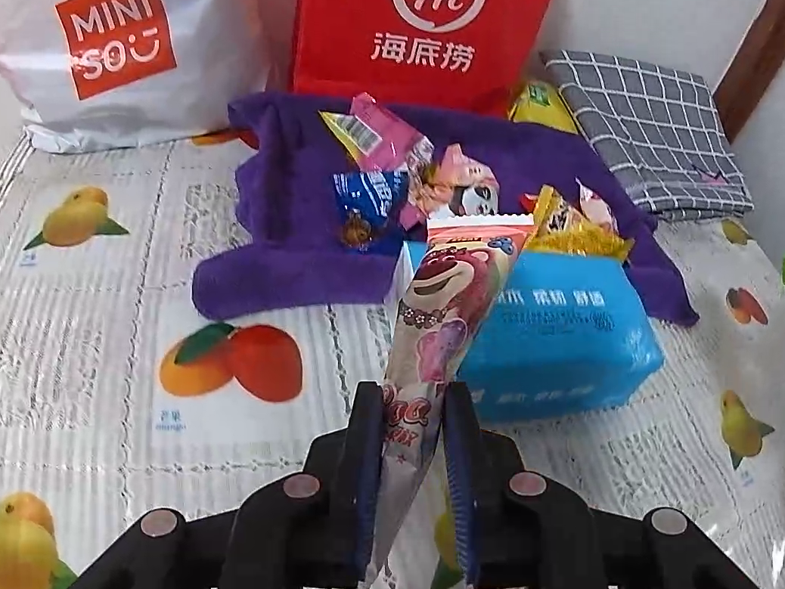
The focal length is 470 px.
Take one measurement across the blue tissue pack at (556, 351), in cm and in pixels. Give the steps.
Physical size: about 10.1 cm
Edge pixels: (539, 251), (568, 413)
Size in pixels = sqrt((568 - 539)^2 + (413 - 251)^2) = 165 px
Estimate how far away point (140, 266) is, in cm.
27.3
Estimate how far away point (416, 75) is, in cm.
40.9
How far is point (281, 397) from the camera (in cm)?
24.1
